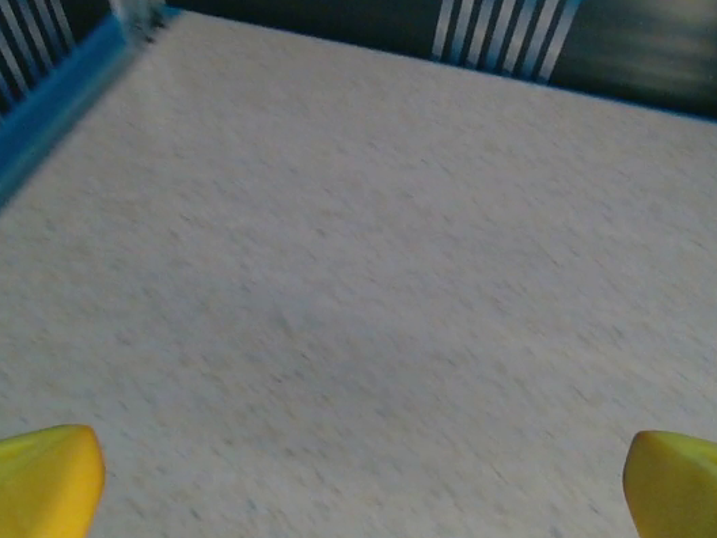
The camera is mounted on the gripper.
From the lens, pixel x=175, y=366 is about 31.1 centimeters away.
Looking at pixel x=122, y=59 and pixel x=243, y=266, the camera sits closer to pixel x=243, y=266.
Seen from the camera, pixel x=262, y=375 lies at a depth of 31.2 centimeters.
The segment joining pixel x=175, y=366 and pixel x=676, y=86 has a length of 52.0 centimeters.
Measured in 3D, the distance from pixel x=122, y=59 to pixel x=262, y=375 is 38.5 centimeters.
distance from pixel x=243, y=266 to pixel x=451, y=526 is roughly 20.3 centimeters
Of pixel x=451, y=526 and pixel x=676, y=86, the one nearer the lens is pixel x=451, y=526.
The camera is separated from pixel x=337, y=425 by 29.8 centimeters.
